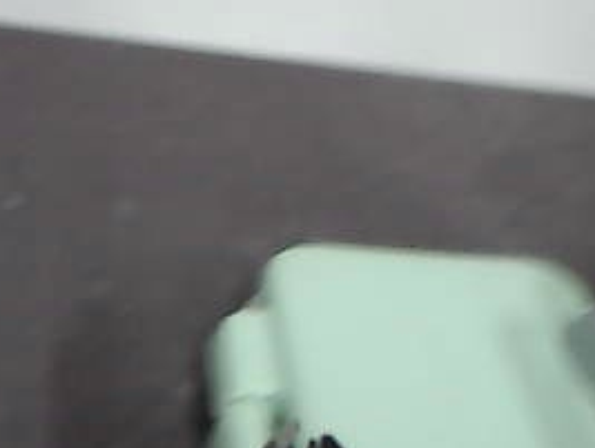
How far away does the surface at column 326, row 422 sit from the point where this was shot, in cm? ~40.1 cm.
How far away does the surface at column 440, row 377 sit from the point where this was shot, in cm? ~43.3 cm.
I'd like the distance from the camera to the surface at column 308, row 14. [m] ~0.768 m.
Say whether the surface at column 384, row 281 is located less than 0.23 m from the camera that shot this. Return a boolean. False
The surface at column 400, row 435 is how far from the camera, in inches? ~15.9 in.
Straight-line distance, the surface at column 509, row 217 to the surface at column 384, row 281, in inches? ~9.5 in.
